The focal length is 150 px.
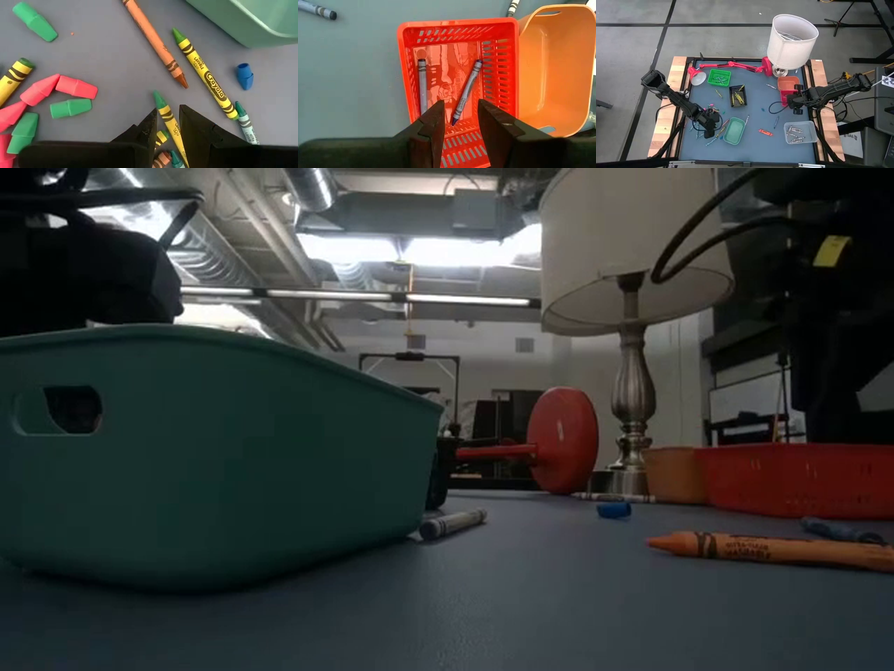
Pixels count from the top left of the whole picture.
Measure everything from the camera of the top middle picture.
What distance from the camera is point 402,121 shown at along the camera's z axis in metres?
0.186

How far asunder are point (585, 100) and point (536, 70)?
7.0cm

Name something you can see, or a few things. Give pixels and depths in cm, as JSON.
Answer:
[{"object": "red basket", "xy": [414, 55], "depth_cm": 17.6}, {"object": "orange tub", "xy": [550, 65], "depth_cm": 22.8}]

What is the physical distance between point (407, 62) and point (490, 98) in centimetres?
12.3

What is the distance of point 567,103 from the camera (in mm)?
215

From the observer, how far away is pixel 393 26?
166 millimetres

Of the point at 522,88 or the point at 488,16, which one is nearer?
the point at 488,16

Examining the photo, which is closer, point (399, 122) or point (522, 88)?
point (399, 122)

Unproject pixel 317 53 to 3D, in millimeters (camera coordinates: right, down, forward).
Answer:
(-129, -32, 150)

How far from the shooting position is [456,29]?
0.453ft

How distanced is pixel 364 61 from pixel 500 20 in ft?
0.473

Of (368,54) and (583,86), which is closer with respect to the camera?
(368,54)

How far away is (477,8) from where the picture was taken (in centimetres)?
19.1

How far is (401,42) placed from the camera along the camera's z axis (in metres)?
0.116

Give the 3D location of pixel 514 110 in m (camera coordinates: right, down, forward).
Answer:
(0.075, 0.029, 0.166)

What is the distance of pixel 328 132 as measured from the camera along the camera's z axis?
0.165 m

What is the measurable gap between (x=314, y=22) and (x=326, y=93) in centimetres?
7.0

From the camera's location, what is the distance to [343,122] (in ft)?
0.549
